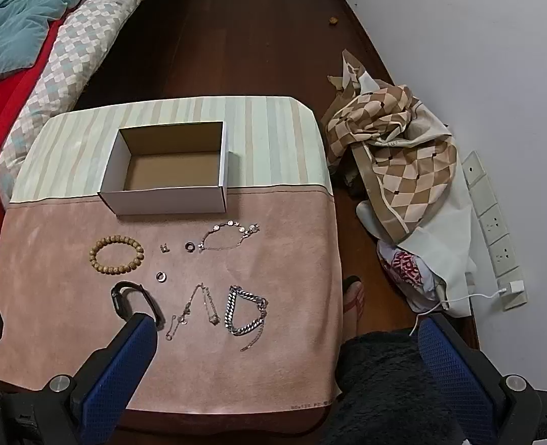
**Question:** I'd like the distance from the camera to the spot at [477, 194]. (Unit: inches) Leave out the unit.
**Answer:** 29

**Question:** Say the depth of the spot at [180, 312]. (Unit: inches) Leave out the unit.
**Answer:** 15

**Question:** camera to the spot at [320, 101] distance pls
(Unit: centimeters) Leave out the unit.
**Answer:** 122

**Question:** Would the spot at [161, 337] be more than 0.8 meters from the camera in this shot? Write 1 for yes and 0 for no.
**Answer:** 0

